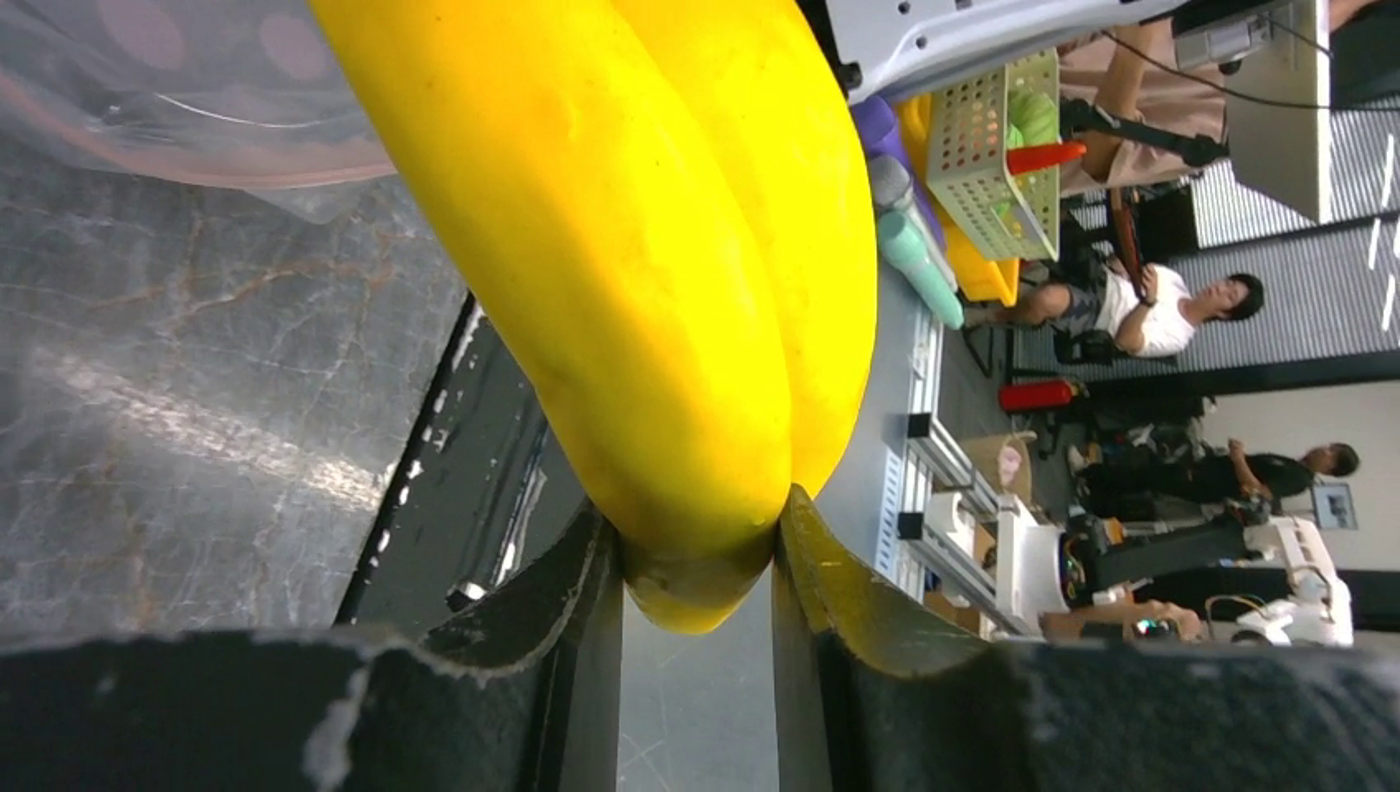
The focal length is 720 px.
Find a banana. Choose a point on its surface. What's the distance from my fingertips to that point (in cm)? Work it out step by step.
Where the fingertips would meet: pixel (702, 487), depth: about 14.9 cm
Banana: pixel (537, 127), depth: about 7.6 cm
Forward = object depth - fingertip depth = 7.6 - 14.9 = -7.3 cm
Right of the fingertips: about -1.7 cm
Down from the fingertips: about -4.8 cm
Total distance = sqrt(forward^2 + right^2 + down^2) = sqrt((-7.3)^2 + (-1.7)^2 + (-4.8)^2) = 8.9 cm
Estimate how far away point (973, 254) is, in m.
0.860
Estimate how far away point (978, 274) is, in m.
0.893
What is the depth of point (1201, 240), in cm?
343.0
